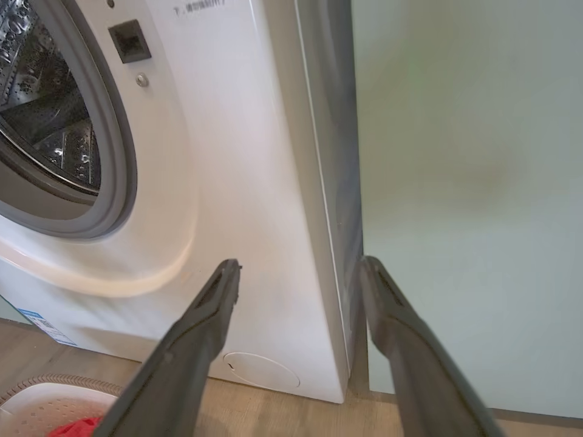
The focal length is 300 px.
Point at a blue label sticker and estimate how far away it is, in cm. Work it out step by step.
Pixel: (46, 324)
Edges: (21, 308), (73, 347)
Span in pixels = √((73 − 21)² + (347 − 308)²) = 65 px
Physical span ≈ 12.3 cm
Distance from the camera = focal length × physical span / span in pixels = 300 × 12.3 / 65 = 56.8 cm
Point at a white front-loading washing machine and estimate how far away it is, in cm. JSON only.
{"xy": [249, 182], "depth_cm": 20.9}
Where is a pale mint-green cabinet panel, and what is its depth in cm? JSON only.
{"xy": [516, 182], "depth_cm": 16.9}
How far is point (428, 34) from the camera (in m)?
0.136
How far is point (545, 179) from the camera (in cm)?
16.4
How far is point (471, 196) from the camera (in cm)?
18.1
